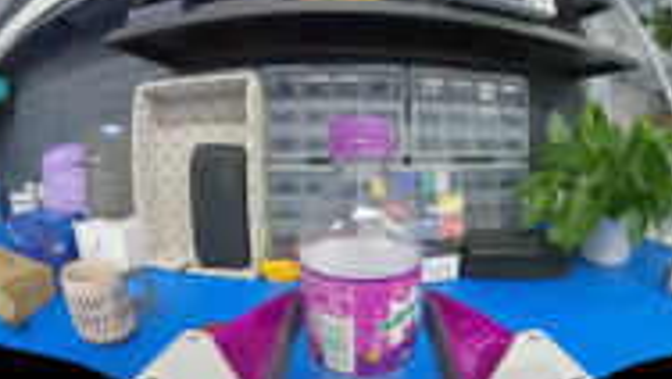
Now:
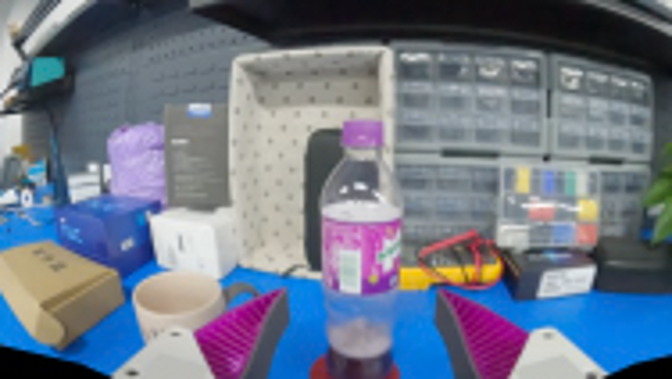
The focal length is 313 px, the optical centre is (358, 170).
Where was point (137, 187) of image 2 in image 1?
[65, 201]
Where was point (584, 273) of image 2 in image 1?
[447, 262]
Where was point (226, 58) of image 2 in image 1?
[137, 83]
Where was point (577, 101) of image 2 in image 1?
[437, 108]
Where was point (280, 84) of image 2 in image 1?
[173, 107]
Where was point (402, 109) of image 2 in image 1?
[270, 124]
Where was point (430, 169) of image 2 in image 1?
[297, 176]
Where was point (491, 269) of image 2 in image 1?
hidden
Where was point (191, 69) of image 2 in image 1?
[108, 93]
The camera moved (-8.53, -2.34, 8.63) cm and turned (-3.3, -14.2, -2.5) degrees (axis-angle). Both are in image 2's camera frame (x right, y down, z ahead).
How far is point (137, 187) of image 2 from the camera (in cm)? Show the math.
Same point in image 1: (65, 201)
Lens distortion: too large to triangulate
Estimated depth: about 52.4 cm
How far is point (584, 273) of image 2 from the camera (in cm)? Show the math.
Same point in image 1: (447, 262)
Lens distortion: too large to triangulate
Estimated depth: about 35.2 cm
